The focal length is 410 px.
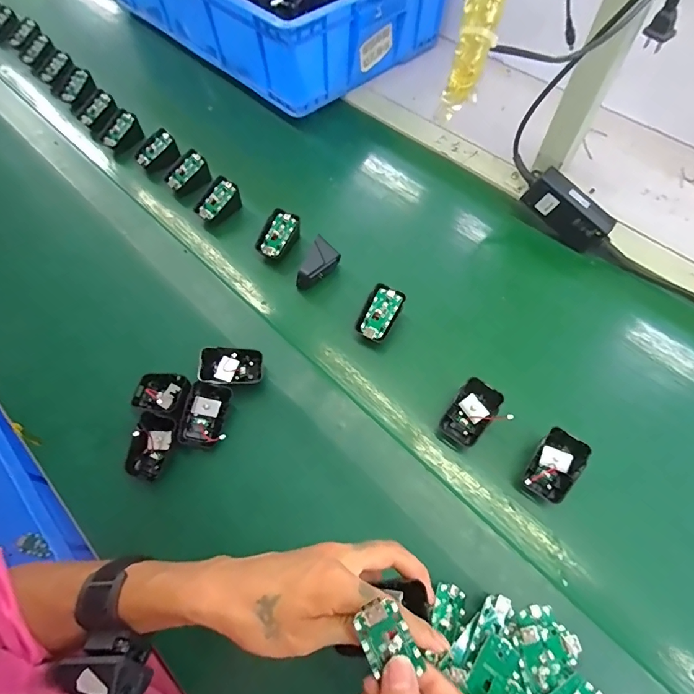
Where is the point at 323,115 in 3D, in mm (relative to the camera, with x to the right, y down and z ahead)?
(-45, -430, 768)

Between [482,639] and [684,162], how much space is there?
765mm

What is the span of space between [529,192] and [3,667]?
2.280 feet

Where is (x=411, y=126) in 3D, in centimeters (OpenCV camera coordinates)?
(10.7, -36.9, 69.1)

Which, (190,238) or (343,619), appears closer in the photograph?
(343,619)

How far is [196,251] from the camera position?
2.018 feet

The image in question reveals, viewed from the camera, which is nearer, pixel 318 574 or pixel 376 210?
pixel 318 574

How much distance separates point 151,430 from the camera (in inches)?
17.75

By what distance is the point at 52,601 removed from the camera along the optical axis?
12.03 inches

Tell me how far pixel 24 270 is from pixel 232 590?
2.966 feet

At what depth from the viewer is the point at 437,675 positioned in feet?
0.867

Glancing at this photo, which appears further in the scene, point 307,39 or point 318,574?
point 307,39

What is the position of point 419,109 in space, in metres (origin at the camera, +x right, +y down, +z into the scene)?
(0.137, -0.449, 0.782)

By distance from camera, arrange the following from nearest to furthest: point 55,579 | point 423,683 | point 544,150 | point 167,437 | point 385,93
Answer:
point 423,683
point 55,579
point 167,437
point 544,150
point 385,93

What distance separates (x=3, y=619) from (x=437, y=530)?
35.3cm

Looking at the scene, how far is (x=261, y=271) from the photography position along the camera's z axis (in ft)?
1.914

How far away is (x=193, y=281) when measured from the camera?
0.608 meters

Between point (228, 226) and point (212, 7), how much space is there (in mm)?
423

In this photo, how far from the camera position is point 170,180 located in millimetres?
642

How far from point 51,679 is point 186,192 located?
601 mm

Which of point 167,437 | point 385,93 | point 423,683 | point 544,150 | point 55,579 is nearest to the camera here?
point 423,683

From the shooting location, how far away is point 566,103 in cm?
49.9

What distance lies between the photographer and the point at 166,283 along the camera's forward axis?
0.637 metres
